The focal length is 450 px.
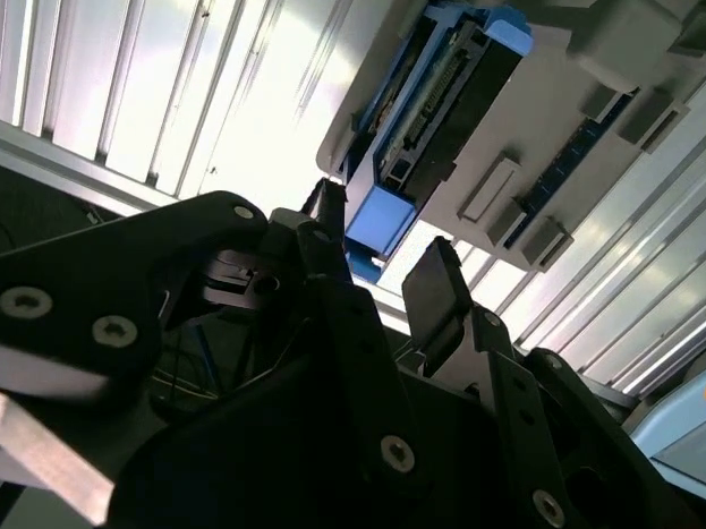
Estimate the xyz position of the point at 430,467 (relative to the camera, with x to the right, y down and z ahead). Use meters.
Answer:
(0.012, 0.030, 0.067)

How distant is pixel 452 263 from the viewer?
14.5 cm

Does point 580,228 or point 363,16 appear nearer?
point 363,16

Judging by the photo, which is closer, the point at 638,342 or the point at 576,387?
the point at 576,387

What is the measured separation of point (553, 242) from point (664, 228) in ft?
0.356

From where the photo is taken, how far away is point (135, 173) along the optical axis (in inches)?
13.65

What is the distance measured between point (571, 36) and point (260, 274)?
0.160 meters

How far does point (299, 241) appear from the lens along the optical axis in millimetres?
112

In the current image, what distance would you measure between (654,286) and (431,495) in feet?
1.368

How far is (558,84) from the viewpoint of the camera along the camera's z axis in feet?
0.985

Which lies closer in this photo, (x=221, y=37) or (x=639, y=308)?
(x=221, y=37)

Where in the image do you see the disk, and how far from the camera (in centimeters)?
[439,110], 16.9 centimeters

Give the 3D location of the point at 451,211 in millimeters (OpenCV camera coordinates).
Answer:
(77, -42, 351)

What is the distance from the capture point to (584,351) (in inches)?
17.31

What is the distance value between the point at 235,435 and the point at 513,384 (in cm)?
5.9

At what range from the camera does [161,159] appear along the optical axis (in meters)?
0.342

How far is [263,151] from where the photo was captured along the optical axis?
0.337m

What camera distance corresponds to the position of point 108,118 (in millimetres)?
325
